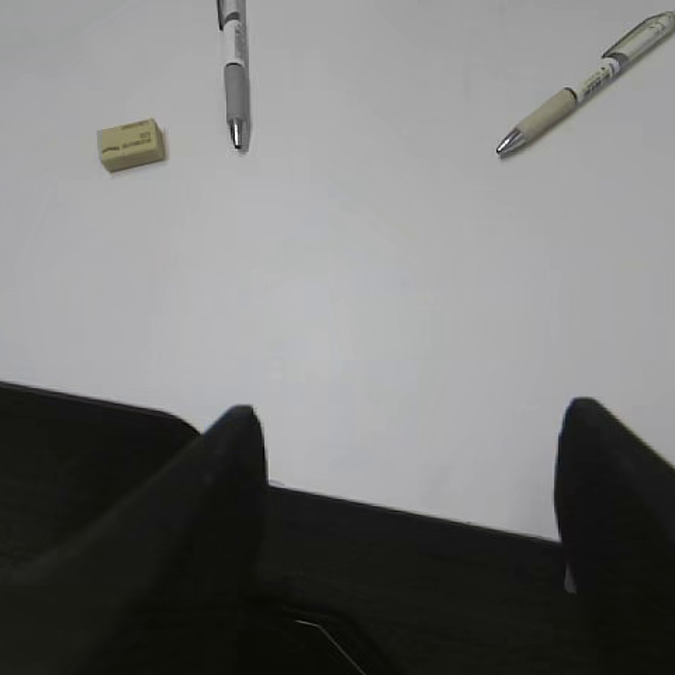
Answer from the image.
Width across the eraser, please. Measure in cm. 2.3
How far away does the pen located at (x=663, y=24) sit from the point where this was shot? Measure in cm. 39.7
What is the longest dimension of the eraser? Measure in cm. 3.4
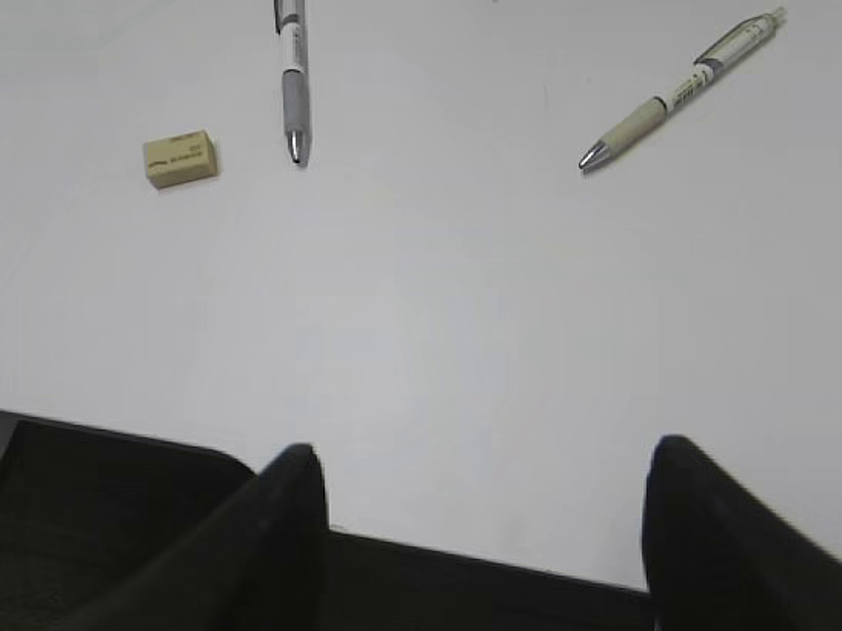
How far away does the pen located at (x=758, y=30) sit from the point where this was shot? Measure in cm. 39.8
